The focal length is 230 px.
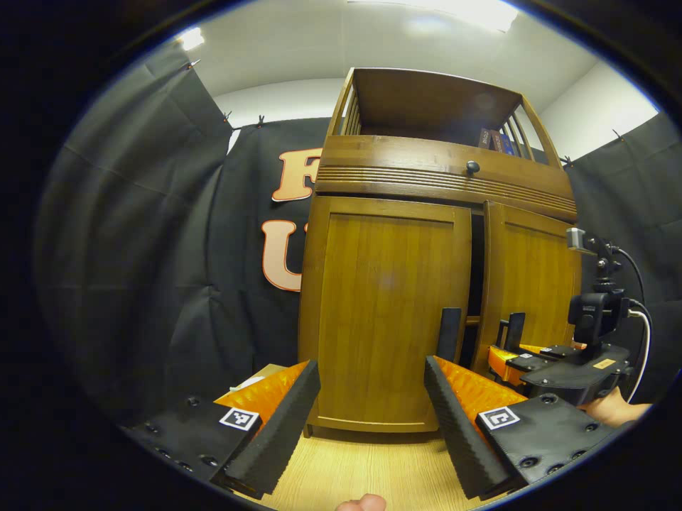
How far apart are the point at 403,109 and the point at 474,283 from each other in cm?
76.7

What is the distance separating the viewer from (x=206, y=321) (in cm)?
85.4

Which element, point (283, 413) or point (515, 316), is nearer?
point (283, 413)

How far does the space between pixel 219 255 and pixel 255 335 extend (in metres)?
0.45

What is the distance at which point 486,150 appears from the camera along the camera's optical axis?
33.8cm

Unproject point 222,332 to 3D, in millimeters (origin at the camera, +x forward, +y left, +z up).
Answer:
(893, 557, -393)

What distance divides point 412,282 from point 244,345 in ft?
3.13

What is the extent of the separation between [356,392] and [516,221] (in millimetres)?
446

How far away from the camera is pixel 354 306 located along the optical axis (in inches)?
13.80

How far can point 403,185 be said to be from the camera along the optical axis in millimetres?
351

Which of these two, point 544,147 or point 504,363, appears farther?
point 544,147

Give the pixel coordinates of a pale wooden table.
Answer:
[371, 475]

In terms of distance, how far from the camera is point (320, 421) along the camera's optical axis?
1.103 ft

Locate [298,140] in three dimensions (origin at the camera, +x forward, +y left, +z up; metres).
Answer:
(0.996, 0.234, 0.649)

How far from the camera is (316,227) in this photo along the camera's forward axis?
1.217 ft

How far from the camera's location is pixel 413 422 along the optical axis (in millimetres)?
309

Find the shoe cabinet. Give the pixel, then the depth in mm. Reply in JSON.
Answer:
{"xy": [415, 284], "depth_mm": 338}

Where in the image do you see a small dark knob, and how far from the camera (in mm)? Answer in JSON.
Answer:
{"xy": [472, 167], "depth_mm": 322}

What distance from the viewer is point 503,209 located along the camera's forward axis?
300 millimetres

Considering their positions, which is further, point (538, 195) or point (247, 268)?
point (247, 268)
